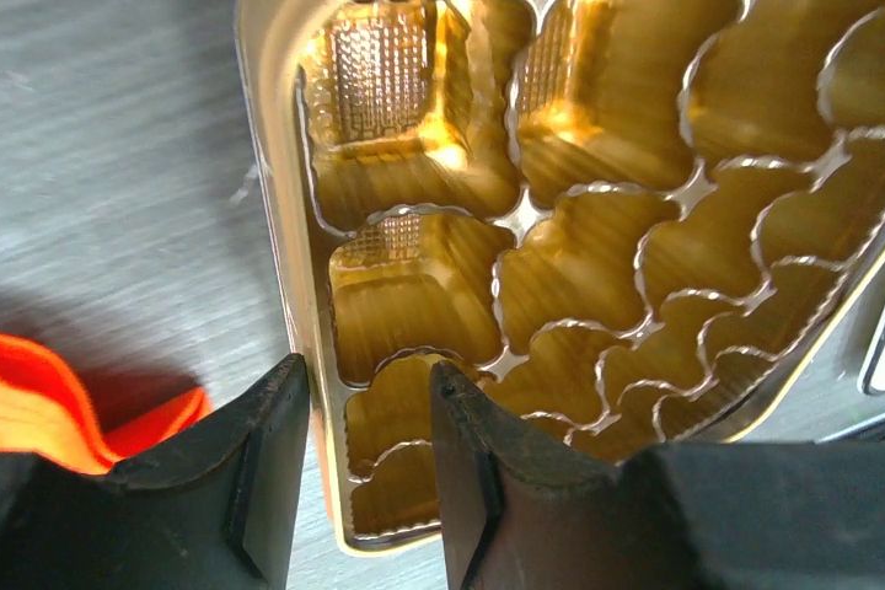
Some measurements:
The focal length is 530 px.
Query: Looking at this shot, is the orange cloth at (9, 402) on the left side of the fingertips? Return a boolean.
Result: True
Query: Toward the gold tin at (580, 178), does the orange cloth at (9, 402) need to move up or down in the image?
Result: Up.
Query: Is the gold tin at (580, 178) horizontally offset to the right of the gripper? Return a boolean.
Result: True
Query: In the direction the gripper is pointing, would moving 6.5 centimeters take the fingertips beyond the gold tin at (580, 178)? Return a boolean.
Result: True
